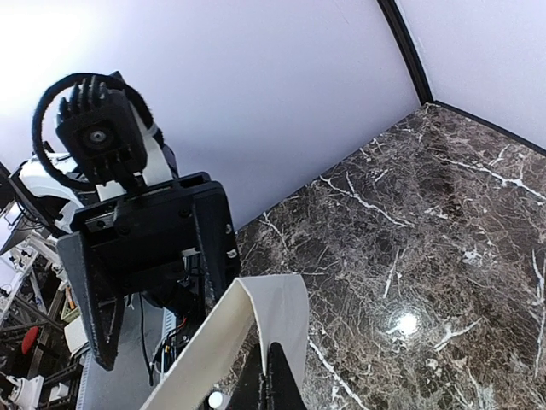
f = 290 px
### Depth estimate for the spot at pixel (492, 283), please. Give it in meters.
Approx. 0.29m.

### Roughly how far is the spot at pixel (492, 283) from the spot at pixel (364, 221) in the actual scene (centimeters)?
Approx. 25cm.

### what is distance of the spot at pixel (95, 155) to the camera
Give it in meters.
Approx. 0.13m.

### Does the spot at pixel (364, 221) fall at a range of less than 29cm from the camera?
No.

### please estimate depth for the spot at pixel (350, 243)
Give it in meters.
Approx. 0.49m.

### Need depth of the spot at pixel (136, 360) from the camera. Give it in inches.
Approx. 23in.

